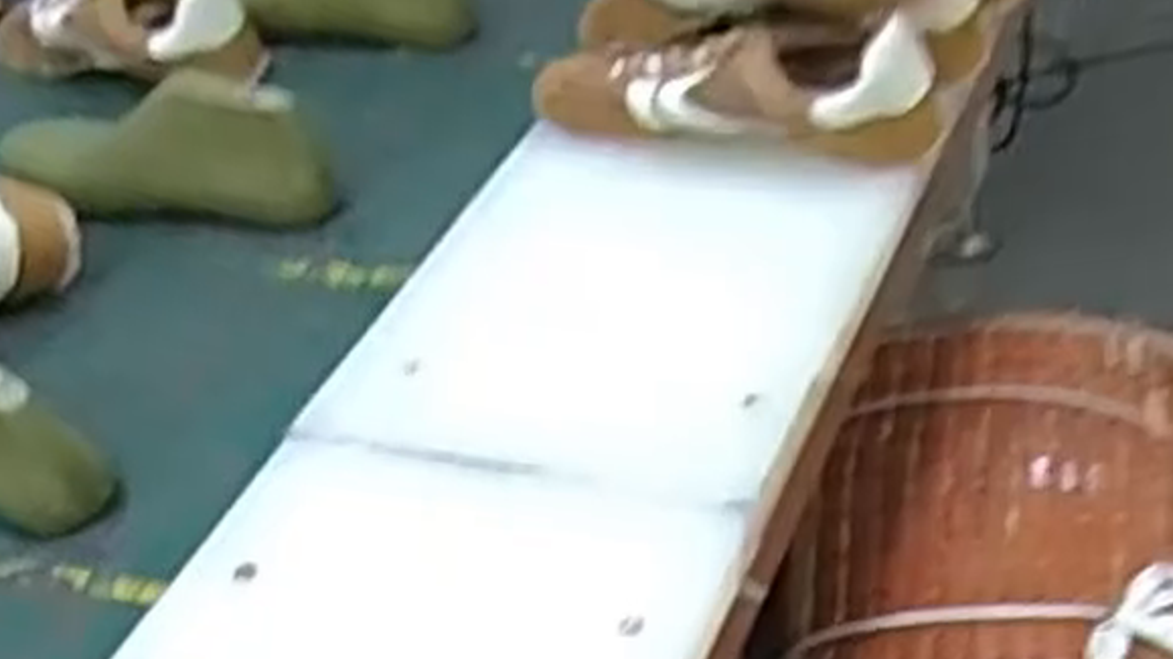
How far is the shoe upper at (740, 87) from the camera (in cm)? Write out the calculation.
Edge pixels: (536, 113), (937, 80)
True size ≈ 23.2 cm
Size in pixels = √((937 − 536)² + (113 − 80)²) = 402 px
Focal length ≈ 1560 px
Depth = focal length × true size ÷ size in pixels = 1560 × 23.2 ÷ 402 = 90.0 cm
